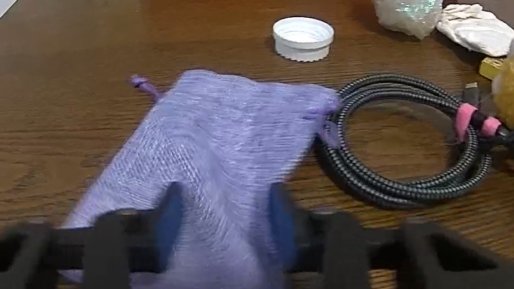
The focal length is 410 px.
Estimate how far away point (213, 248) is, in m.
0.137
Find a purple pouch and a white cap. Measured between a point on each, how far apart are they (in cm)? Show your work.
Purple pouch: pixel (213, 162), depth ≈ 16.9 cm
White cap: pixel (303, 37), depth ≈ 26.7 cm
Difference in the image plane ≈ 8.6 cm
Depth difference = 26.7 - 16.9 = 9.8 cm
Distance = √(difference in the image plane² + depth difference²) = √(8.6² + 9.8²) = 13.0 cm
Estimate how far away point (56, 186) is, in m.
0.181
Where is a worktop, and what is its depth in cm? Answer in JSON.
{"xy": [64, 35], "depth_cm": 31.6}
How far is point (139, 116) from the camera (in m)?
0.225
